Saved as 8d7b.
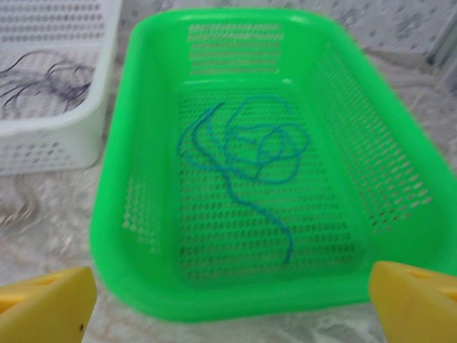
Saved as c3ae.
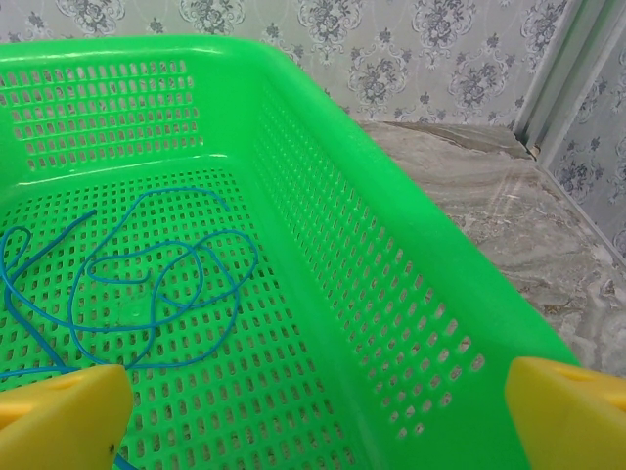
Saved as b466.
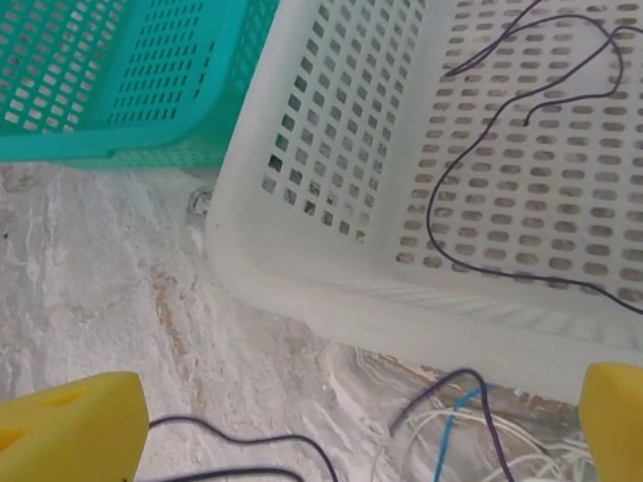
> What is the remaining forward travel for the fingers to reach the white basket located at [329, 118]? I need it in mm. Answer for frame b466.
186 mm.
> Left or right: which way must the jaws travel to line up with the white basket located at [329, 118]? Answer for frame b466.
Left.
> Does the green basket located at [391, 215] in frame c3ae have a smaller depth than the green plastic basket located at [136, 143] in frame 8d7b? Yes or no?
Yes.
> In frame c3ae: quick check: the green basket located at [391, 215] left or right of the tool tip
Right.
